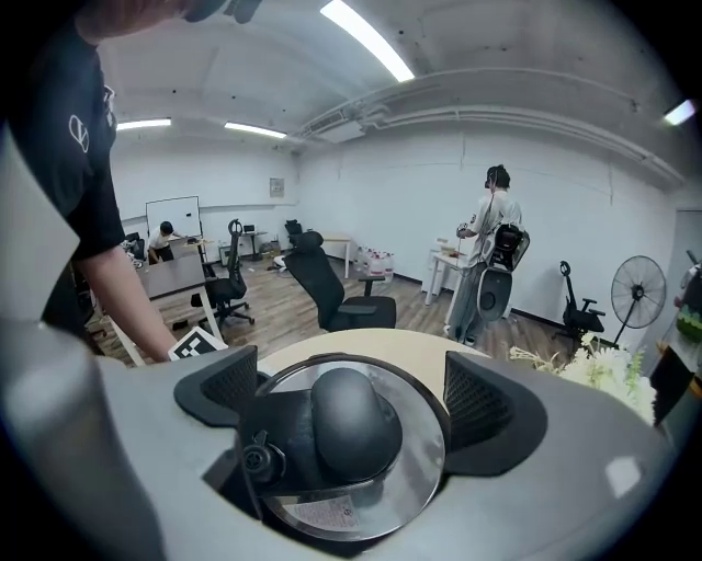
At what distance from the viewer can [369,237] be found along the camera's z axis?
11.416ft

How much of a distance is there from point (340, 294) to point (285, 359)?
40.69 inches

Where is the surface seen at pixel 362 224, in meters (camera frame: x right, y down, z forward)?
(0.280, -1.101, 3.524)

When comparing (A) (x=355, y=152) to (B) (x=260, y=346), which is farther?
(A) (x=355, y=152)

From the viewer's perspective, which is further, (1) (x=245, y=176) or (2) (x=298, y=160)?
(2) (x=298, y=160)

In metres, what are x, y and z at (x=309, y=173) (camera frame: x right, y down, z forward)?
(-1.147, -2.910, 4.290)

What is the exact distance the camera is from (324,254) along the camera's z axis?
1.536 m

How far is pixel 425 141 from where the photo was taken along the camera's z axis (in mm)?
2268

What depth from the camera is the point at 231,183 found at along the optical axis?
338.1cm

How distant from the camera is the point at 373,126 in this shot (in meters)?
2.631

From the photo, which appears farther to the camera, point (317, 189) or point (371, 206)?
point (317, 189)

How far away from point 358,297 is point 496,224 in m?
1.371

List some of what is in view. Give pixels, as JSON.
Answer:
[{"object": "domed black knob", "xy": [353, 422]}]

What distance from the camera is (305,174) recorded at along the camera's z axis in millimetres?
4423

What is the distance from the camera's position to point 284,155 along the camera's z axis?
13.496 feet

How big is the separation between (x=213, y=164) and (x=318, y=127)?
2692mm

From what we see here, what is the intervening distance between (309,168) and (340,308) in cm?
473.8

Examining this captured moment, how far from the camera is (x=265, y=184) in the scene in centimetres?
405.1
